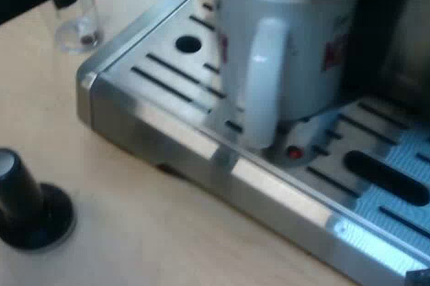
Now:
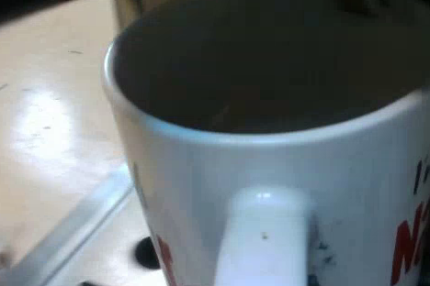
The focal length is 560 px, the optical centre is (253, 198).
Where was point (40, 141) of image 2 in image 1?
out of view
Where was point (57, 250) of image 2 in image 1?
[135, 34]
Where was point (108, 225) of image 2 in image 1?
[165, 24]
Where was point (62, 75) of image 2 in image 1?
out of view
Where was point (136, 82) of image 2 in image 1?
out of view
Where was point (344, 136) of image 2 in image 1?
out of view
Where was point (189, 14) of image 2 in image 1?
out of view
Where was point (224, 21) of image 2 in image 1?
out of view
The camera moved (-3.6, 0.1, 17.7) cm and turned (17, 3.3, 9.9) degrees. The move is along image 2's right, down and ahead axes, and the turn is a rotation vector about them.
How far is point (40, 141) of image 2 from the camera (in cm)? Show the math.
Same point in image 1: out of view, so can't triangulate
Depth ≈ 36.9 cm
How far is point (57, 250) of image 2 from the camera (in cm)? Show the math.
Same point in image 1: (135, 34)
Lens distortion: small
Without the rotation = (135, 34) rotated by (-17, -3.3, -9.9) degrees = (94, 228)
Parallax in x = 94 - 57 = 37 px
Pixels from centre = 94 - 253 = -159 px
Depth = (focal length × move right - pixels from centre × move ahead) / parallax = (560 × (-3.6) - (-159) × 17.7) / 37 = (-2016 - (-2814.3)) / 37 = 798.3 / 37 = 21.6 cm
